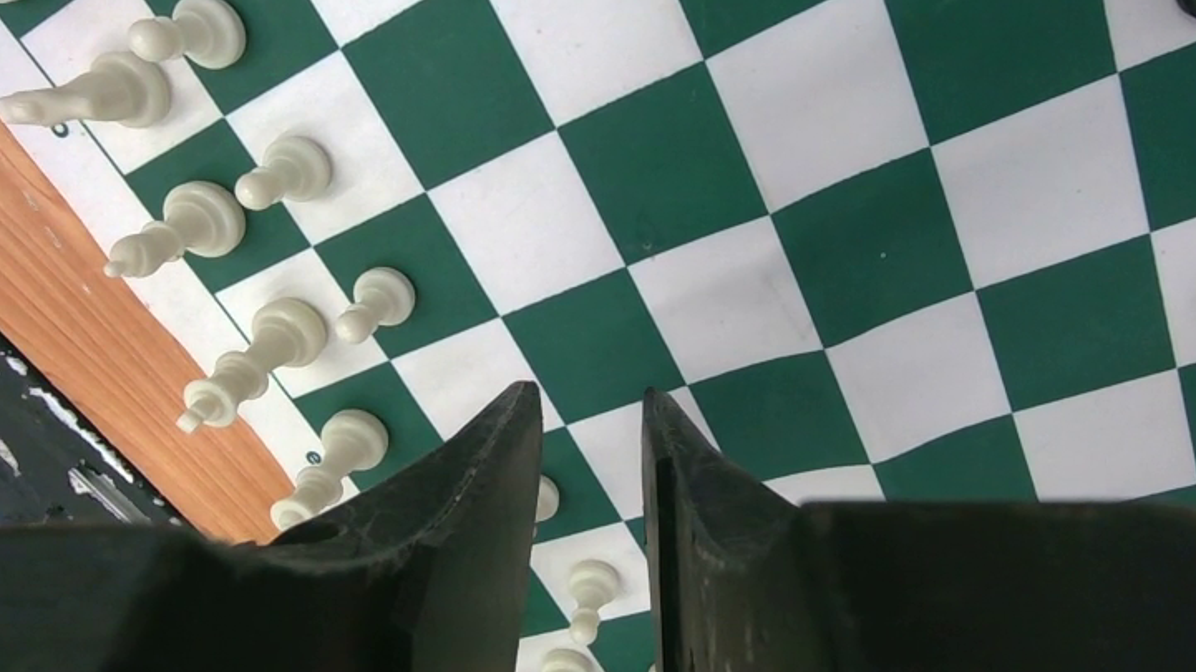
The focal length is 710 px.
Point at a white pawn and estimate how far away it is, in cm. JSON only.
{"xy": [201, 32], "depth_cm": 15.6}
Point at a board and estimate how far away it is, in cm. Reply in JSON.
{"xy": [787, 170], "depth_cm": 15.9}
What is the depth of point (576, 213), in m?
0.171
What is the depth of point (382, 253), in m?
0.184
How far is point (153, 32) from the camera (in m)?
0.143
